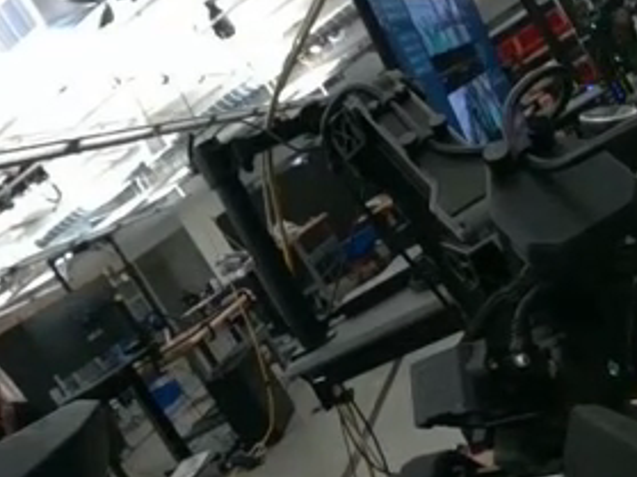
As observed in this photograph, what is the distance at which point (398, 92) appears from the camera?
590mm

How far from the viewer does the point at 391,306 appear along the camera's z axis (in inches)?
48.31

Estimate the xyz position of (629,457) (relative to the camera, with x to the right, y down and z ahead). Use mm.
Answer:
(37, 27, 90)

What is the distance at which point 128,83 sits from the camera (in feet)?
16.693

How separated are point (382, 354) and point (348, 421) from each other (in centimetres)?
24.6

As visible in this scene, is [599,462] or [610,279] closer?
[599,462]

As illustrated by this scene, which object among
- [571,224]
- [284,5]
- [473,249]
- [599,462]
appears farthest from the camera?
[284,5]

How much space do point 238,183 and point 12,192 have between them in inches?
165.53

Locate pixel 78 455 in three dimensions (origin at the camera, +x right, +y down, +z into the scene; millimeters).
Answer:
(-30, 27, 88)

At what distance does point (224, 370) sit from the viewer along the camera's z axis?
473.1cm

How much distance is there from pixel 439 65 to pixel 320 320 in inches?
18.07

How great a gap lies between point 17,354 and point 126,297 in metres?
0.848

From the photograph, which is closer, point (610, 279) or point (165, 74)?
point (610, 279)

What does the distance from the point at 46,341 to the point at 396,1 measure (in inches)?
147.90

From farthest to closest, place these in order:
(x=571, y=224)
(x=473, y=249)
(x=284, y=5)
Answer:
(x=284, y=5), (x=473, y=249), (x=571, y=224)

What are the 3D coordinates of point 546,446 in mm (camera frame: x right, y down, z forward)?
(108, 99, 351)

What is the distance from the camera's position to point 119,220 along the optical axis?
16.817ft

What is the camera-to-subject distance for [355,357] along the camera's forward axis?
1.188 metres

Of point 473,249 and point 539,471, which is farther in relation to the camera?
point 473,249

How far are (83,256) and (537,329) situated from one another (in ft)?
16.460

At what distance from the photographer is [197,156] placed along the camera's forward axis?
1.245 metres

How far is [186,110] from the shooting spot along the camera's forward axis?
514.9cm

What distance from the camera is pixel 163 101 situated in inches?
201.56
